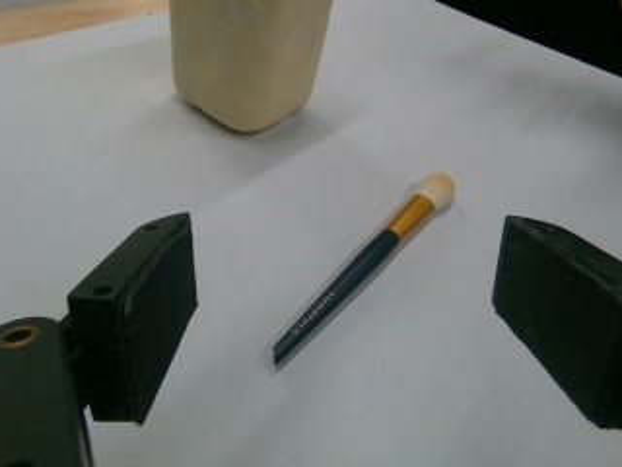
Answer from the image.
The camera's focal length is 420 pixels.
(1) Is point (170, 242) farther from the camera than point (290, 302), or is it the other way around?
Solution: Point (290, 302)
(2) Along the viewing direction, how far away is point (479, 67), in mm?
Solution: Around 471 millimetres
(3) Compute the depth of point (284, 357) in camera coordinates. Report lengths in mm.
Solution: Around 186 millimetres
(4) Estimate the distance from the camera to point (115, 376). Report lengths in mm.
Solution: Around 68 millimetres
(5) How much distance separates the camera from point (230, 72), in mm?
Solution: Around 257 millimetres
(6) Need depth of point (484, 429) from the camera. Report lengths in mm.
Solution: Around 184 millimetres
